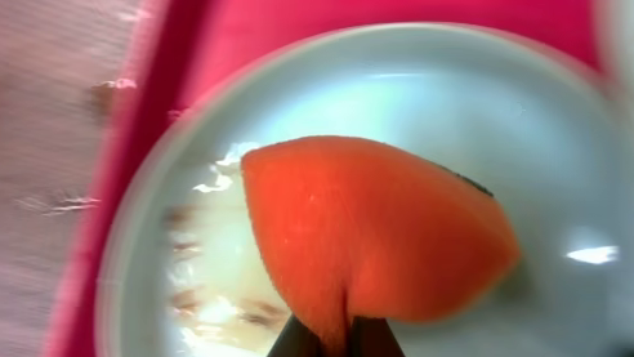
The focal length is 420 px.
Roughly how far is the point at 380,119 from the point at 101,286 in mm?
114

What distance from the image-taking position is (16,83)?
0.145m

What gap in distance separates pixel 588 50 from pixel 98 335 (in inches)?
7.83

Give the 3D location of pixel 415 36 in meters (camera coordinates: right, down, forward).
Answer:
(0.032, -0.046, 0.132)

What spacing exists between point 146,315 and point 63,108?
7.7 centimetres

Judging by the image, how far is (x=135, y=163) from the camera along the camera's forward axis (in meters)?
0.144

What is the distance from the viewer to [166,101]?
0.466 feet

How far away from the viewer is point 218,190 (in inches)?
5.73

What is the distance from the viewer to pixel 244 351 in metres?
0.152

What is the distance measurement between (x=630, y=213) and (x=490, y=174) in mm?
52

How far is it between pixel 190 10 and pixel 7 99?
0.230 ft

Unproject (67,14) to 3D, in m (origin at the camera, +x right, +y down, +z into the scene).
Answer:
(-0.083, -0.055, 0.142)

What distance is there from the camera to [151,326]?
152 millimetres

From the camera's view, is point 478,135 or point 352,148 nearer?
point 352,148

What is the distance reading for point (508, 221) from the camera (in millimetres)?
142

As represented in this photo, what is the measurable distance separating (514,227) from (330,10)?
0.098 meters

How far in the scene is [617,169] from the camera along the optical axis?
0.459 ft

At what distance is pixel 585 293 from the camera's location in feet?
0.478

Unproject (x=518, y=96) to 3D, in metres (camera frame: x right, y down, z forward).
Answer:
(0.069, -0.028, 0.138)

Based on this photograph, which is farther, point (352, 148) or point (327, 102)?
point (327, 102)
